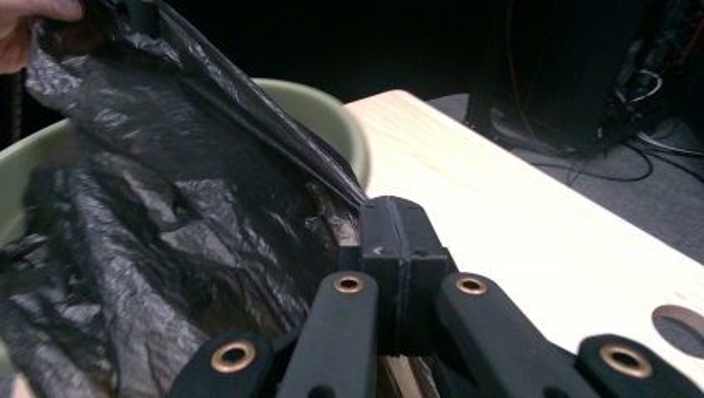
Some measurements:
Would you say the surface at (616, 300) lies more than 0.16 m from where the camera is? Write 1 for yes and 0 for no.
1
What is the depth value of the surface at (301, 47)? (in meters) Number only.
1.24
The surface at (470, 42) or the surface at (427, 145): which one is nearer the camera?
surface at (427, 145)
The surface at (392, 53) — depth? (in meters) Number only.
1.43
